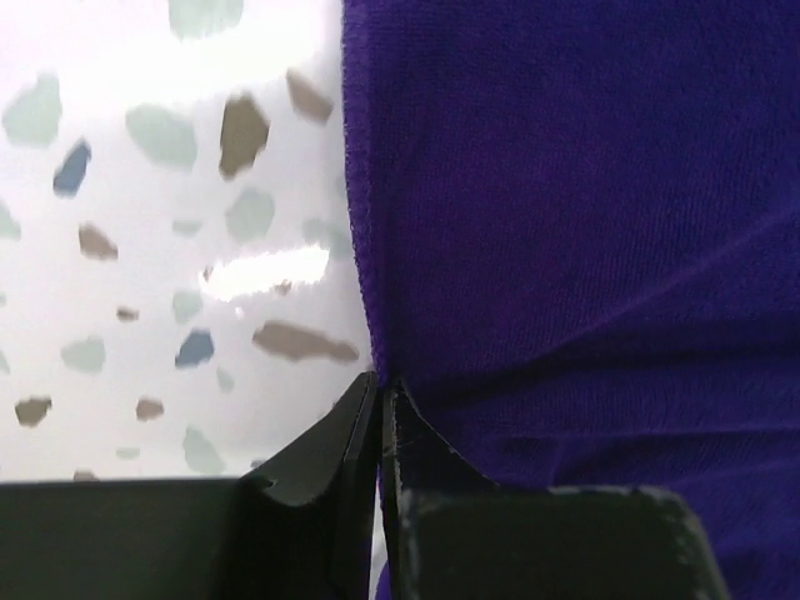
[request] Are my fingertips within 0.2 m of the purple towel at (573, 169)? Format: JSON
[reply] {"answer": true}
